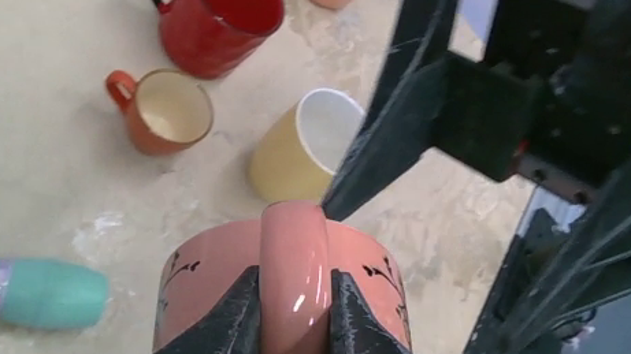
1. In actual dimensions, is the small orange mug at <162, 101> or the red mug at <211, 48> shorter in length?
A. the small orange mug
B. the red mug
A
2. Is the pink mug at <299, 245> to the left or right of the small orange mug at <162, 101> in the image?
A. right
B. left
A
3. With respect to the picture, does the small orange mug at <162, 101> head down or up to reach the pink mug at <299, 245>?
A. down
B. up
A
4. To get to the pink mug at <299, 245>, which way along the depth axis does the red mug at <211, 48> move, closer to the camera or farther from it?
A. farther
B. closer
B
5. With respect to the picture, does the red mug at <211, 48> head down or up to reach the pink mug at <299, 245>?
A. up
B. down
B
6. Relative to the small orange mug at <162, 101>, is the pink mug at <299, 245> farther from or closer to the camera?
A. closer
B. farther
A
